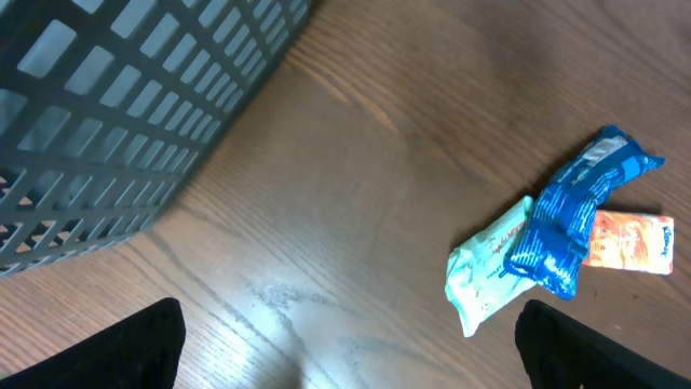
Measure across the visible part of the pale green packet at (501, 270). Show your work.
True span ≈ 6.6 cm
Edge pixels: (473, 236), (520, 293)
Span in pixels = √((520 − 473)² + (293 − 236)²) = 74 px
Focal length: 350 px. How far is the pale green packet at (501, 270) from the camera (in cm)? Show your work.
Distance from the camera = focal length × true span ÷ span in pixels = 350 × 6.6 ÷ 74 = 31.2 cm
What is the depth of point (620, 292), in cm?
35.0
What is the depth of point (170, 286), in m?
0.38
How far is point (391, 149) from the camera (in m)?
0.37
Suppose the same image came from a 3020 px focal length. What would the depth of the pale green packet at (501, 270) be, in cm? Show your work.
Distance from the camera = focal length × true span ÷ span in pixels = 3020 × 6.6 ÷ 74 = 269.4 cm
